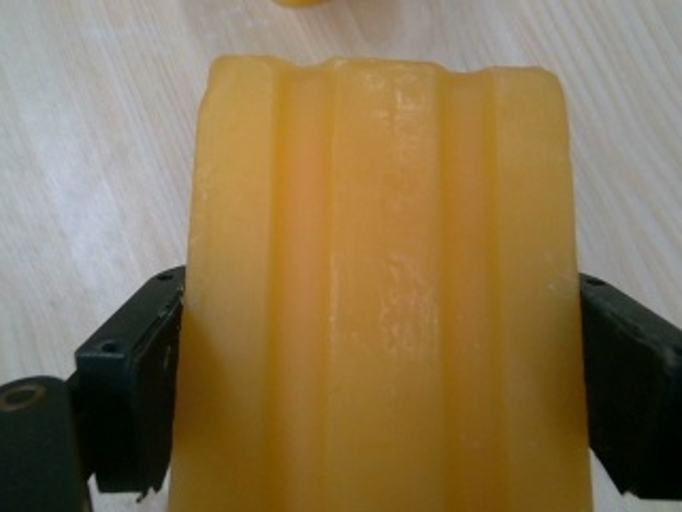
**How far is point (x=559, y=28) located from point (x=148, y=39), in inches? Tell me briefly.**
I'd say 6.1 inches.

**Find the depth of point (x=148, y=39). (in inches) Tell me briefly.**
Looks like 6.4 inches.

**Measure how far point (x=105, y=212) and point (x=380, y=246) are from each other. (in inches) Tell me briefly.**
~4.6 inches

